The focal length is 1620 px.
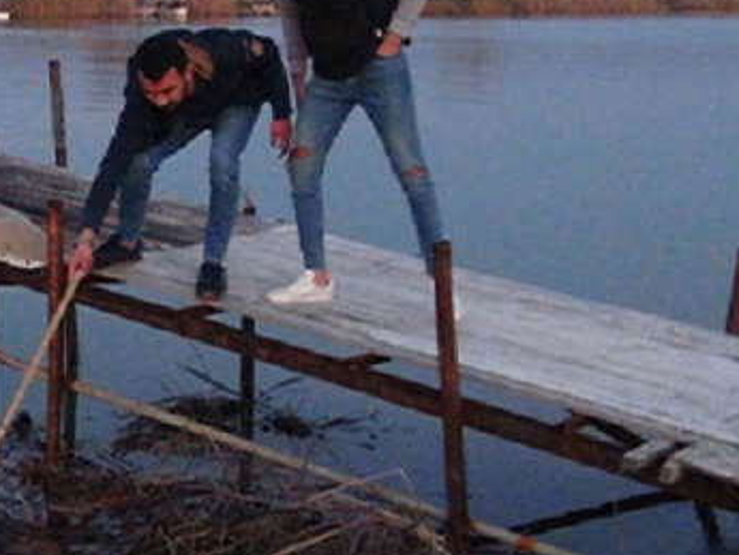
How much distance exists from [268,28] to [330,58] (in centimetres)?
4000

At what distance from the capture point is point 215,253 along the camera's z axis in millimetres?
7063

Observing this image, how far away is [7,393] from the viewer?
10019 millimetres

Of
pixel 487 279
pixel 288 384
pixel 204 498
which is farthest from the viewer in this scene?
pixel 288 384

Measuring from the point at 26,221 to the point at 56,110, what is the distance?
2.80 m

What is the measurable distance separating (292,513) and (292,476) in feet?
5.01

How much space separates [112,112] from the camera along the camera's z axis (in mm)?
22012

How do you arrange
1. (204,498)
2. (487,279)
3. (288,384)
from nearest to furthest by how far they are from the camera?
(204,498), (487,279), (288,384)

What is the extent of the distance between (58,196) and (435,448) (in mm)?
2538

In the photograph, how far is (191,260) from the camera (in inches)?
300

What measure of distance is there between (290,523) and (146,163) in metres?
1.73

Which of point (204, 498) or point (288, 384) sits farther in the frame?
point (288, 384)

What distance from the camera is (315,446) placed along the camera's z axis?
9013 millimetres

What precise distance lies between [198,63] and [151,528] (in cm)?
195

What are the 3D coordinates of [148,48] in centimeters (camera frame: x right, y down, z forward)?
(-89, -93, 654)

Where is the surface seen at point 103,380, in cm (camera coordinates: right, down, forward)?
(-164, 64, 998)

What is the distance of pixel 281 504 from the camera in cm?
652

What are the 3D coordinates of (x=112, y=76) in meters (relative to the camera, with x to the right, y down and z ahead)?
(-4.51, -3.56, 28.34)

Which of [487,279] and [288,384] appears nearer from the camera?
[487,279]

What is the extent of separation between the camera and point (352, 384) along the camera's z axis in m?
6.68

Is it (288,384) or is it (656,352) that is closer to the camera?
(656,352)

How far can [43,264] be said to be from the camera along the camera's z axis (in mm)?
7763

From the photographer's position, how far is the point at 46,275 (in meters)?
7.75
